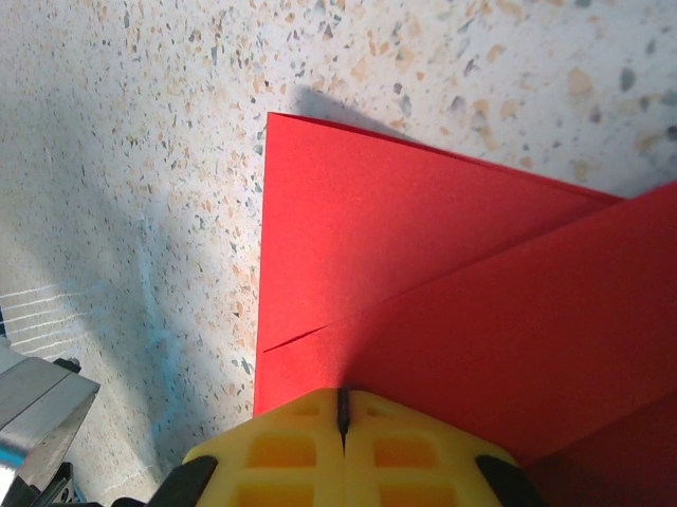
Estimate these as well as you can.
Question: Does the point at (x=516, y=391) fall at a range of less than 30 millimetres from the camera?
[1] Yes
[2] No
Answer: 2

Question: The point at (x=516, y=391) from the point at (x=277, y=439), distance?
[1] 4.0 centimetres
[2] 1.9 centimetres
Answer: 1

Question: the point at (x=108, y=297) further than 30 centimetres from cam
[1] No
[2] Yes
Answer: 1

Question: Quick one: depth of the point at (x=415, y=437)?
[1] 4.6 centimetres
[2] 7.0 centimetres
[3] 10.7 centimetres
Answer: 2

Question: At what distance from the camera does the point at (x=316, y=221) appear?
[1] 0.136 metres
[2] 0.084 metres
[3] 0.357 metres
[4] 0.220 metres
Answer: 2

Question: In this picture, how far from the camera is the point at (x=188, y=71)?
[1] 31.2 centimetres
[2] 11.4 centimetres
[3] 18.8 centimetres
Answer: 2

